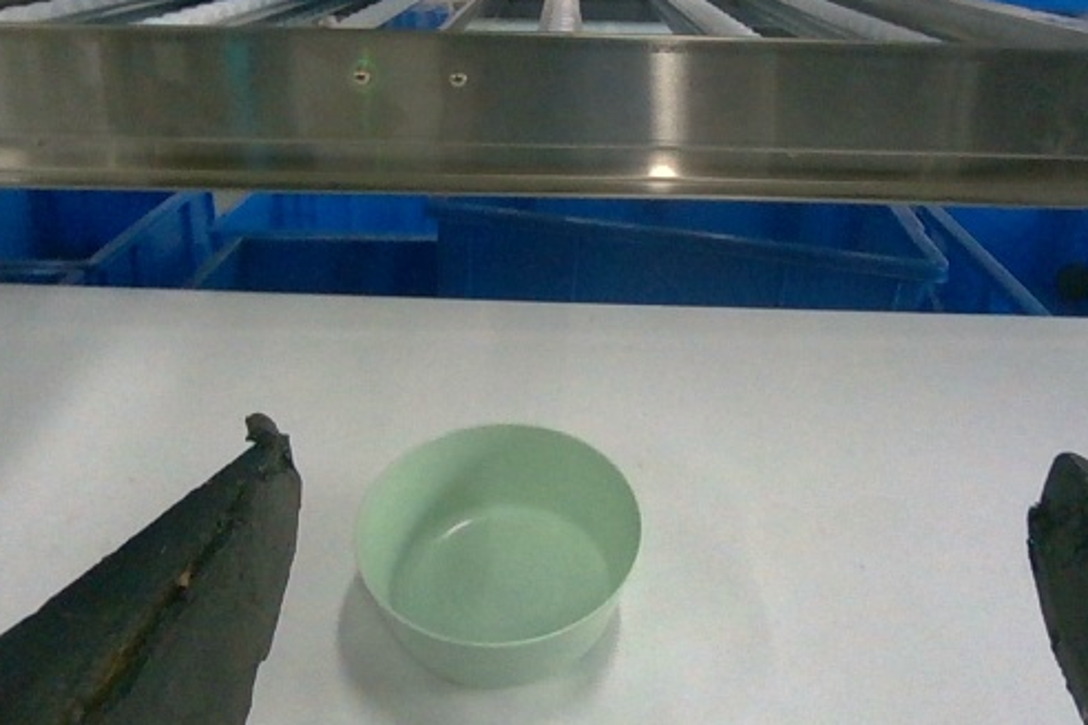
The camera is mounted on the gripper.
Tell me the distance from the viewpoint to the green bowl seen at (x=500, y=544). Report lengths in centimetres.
41.1 centimetres
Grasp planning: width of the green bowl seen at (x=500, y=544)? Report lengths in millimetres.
119 millimetres
